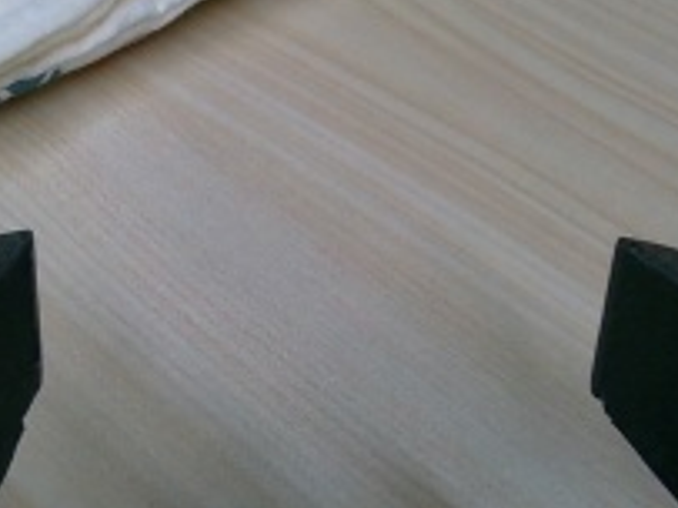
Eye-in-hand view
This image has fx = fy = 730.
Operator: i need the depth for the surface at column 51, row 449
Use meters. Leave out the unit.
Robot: 0.123
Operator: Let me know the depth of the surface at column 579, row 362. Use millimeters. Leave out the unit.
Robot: 152
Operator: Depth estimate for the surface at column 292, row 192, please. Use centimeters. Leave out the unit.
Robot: 16.0
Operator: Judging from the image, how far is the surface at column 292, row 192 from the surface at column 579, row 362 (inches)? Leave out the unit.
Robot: 2.7
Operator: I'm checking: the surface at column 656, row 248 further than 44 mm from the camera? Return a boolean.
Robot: true
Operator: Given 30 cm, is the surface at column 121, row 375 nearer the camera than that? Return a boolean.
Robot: true
